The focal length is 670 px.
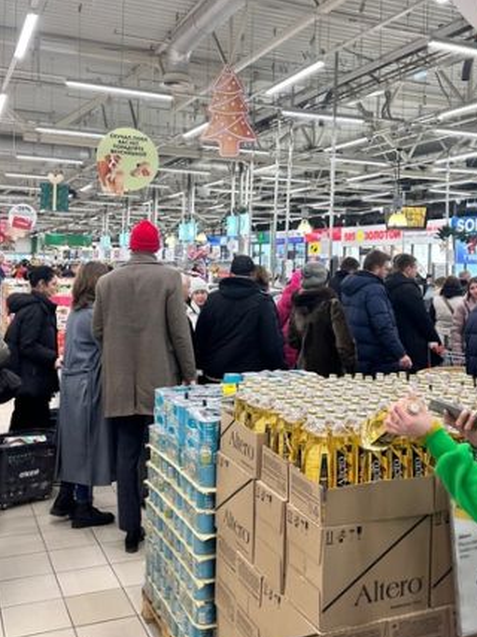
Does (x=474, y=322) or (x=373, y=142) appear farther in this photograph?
(x=373, y=142)

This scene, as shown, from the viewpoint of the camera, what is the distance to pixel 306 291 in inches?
192

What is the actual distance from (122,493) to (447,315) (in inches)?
182

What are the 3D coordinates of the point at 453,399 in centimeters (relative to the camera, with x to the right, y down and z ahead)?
(75, 28, 236)

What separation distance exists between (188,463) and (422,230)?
12.4 m

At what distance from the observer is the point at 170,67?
10.5 m

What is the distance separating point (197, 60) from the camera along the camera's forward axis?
1224 centimetres

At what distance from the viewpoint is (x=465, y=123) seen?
1427 cm

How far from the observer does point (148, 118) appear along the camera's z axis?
16557 millimetres

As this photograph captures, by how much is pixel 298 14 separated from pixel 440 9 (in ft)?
6.97

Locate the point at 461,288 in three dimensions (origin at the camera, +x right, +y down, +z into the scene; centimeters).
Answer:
(257, -35, 771)

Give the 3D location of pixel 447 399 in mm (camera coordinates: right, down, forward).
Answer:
(719, 273, 2335)

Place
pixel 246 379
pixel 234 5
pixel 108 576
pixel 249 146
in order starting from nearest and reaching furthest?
pixel 246 379
pixel 108 576
pixel 234 5
pixel 249 146

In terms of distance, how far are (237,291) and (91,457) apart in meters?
1.43

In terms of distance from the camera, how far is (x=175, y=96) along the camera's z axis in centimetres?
1003

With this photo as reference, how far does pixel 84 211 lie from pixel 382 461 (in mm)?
33596

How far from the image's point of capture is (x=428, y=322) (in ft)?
19.0

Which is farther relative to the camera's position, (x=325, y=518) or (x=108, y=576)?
(x=108, y=576)

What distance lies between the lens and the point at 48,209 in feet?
62.6

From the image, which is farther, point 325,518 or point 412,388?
point 412,388

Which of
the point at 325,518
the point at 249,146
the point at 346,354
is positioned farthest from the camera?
the point at 249,146

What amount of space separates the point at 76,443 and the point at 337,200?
25569 millimetres

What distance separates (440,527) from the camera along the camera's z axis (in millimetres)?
2044
